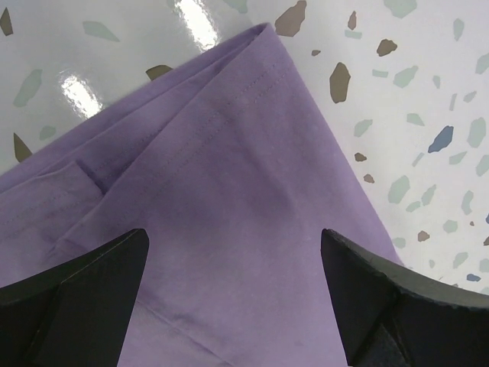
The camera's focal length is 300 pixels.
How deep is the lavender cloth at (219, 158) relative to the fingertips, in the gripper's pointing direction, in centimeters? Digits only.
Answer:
3.8
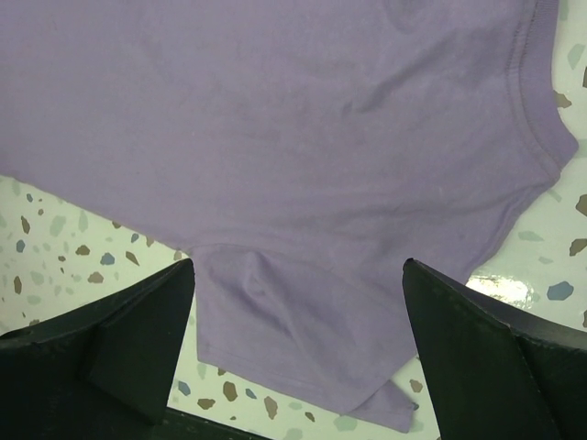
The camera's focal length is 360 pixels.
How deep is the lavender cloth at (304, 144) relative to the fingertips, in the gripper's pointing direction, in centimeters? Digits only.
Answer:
14.4
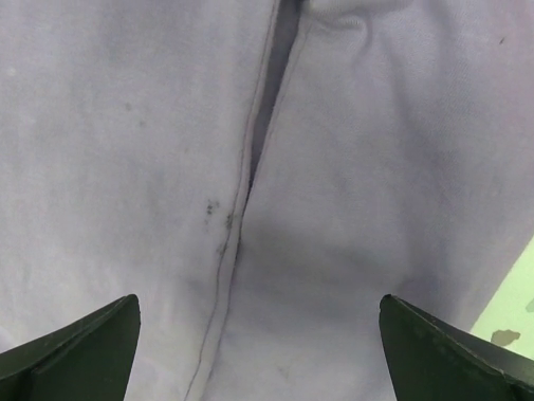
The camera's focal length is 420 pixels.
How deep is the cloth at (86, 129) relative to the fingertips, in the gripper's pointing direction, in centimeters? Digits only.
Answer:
5.5
